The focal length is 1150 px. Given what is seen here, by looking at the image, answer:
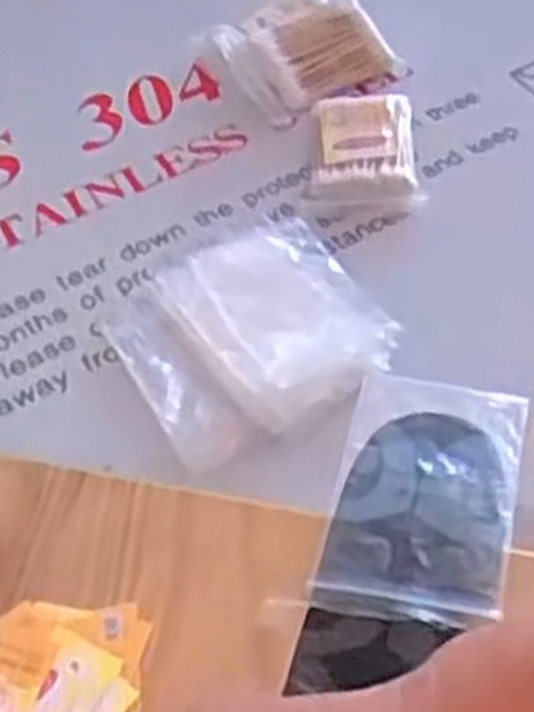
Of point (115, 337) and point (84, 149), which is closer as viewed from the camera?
point (115, 337)

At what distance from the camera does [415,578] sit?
0.41 metres

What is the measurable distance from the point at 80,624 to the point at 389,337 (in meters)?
0.20

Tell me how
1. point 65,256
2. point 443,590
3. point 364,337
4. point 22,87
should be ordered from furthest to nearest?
point 22,87, point 65,256, point 364,337, point 443,590

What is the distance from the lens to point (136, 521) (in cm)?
43.4

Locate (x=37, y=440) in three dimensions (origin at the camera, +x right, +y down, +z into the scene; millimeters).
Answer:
(-102, 36, 537)

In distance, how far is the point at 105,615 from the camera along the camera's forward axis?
412 mm

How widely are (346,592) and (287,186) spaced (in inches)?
10.88

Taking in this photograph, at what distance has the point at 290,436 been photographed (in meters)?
0.51

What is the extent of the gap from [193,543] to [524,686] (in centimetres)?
15.9

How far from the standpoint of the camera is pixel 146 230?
609mm

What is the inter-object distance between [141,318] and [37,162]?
0.465 feet

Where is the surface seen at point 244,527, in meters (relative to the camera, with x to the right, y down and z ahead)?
(-0.007, 0.061, 0.427)

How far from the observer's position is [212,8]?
29.33 inches

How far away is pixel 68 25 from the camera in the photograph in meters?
0.72

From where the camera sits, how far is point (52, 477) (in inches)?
17.81

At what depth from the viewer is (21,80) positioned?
68.5cm

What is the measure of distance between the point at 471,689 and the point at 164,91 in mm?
467

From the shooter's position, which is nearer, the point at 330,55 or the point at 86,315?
the point at 86,315

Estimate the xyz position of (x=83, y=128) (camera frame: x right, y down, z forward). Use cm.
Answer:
(-10.6, -13.2, 66.4)

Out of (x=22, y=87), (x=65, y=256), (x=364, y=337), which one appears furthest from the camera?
(x=22, y=87)

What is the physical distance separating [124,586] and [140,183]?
0.904ft
